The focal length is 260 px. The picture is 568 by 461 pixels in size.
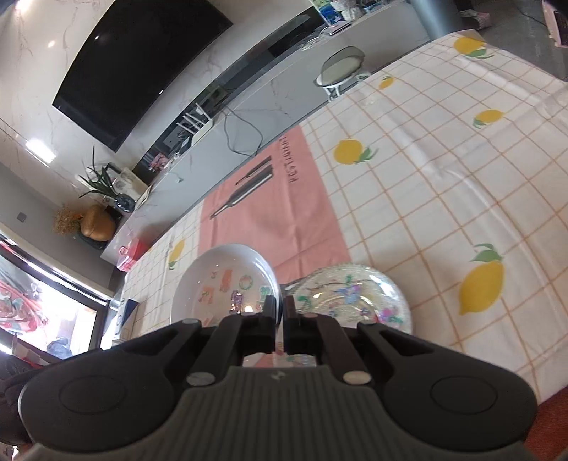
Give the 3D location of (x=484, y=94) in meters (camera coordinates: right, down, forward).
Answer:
(0.292, -0.207, 0.252)

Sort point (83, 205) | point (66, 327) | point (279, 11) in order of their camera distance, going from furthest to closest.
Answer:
1. point (66, 327)
2. point (83, 205)
3. point (279, 11)

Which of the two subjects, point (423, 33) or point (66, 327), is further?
point (66, 327)

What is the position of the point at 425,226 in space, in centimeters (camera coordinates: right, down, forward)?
(15.0, -1.4, 24.5)

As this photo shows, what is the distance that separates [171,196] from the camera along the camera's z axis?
5.872ft

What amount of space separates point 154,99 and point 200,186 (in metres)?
0.686

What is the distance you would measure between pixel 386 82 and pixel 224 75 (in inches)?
54.95

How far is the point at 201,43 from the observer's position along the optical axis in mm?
1179

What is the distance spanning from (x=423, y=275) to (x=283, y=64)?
1521 millimetres

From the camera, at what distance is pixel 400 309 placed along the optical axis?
208mm

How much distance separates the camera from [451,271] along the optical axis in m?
0.205

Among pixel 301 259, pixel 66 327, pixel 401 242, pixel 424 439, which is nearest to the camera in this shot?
pixel 424 439

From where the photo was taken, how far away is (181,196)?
5.913 feet

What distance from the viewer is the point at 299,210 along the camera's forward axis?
389mm

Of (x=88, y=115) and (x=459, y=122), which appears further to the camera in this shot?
(x=88, y=115)

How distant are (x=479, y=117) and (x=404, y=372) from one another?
35.5 centimetres

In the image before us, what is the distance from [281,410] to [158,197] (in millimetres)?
1974

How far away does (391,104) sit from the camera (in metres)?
0.371

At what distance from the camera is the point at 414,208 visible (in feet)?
0.866

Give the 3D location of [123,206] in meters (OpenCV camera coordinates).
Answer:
(-1.266, -0.262, 1.882)

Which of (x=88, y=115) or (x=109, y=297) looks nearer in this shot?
(x=88, y=115)

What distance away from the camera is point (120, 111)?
4.582 ft

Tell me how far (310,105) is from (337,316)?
1430mm
